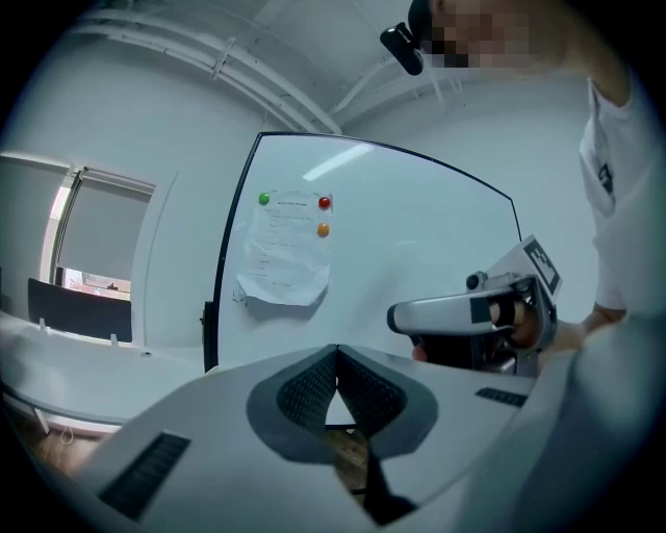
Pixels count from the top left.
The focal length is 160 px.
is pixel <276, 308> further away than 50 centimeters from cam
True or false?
false
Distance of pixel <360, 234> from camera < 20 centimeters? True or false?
false
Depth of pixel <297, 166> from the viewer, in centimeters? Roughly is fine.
41 centimeters
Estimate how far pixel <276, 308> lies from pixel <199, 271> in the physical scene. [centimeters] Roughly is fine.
86 centimeters
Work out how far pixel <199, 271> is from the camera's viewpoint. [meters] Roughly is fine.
0.82 meters
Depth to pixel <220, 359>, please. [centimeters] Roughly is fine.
32 centimeters
